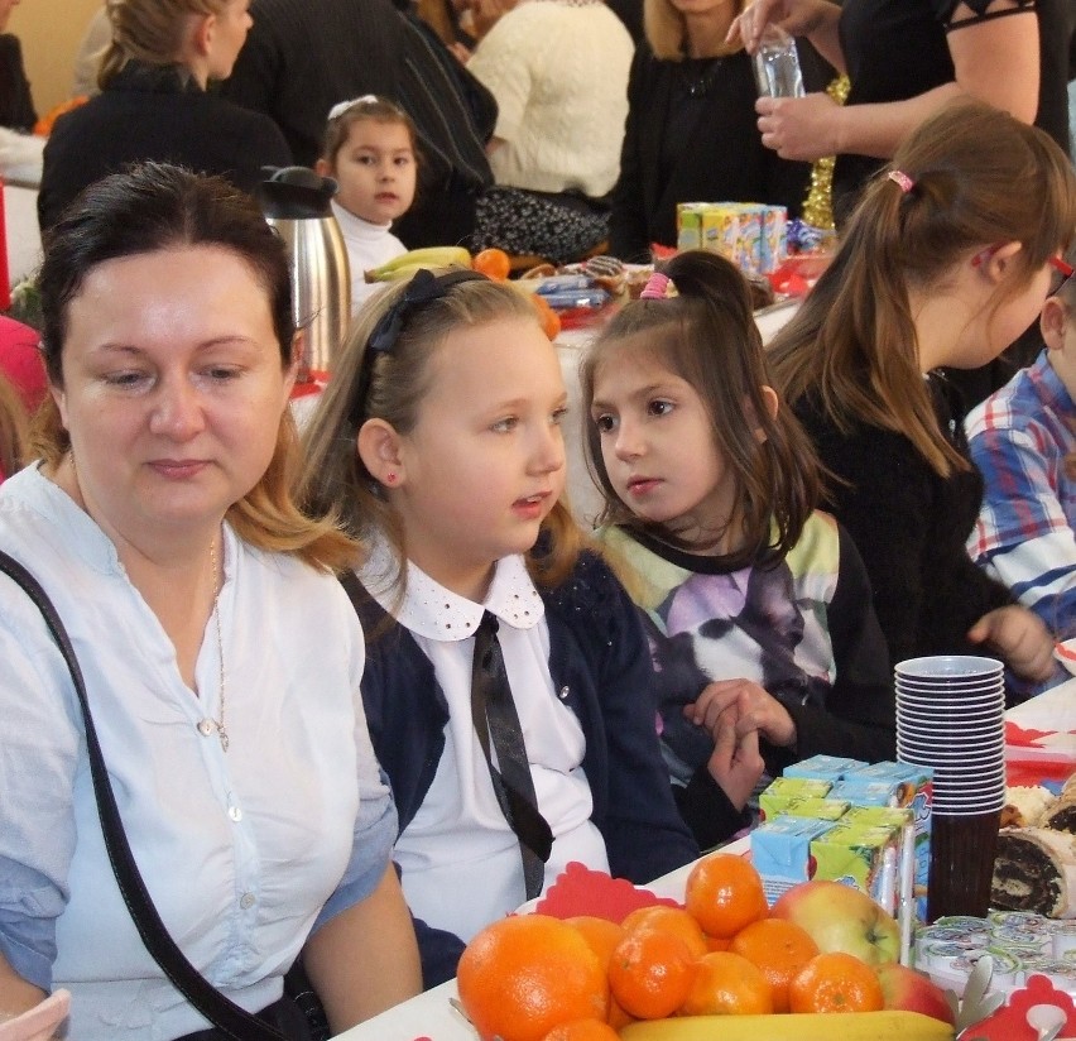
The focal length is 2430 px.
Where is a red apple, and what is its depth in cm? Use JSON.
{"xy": [841, 920], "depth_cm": 145.1}
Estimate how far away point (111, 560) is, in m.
1.68
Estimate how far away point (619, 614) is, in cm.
207.9
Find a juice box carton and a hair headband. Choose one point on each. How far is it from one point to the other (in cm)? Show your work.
Juice box carton: pixel (921, 814), depth: about 160.1 cm
Hair headband: pixel (398, 321), depth: about 202.5 cm
Gap in the image plane: about 51.4 cm
Depth gap = 202.5 - 160.1 = 42.4 cm
Distance = sqrt(gap in the image plane^2 + depth gap^2) = sqrt(51.4^2 + 42.4^2) = 66.6 cm
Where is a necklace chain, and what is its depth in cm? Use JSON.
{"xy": [220, 646], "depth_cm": 173.0}
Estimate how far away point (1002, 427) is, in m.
2.50
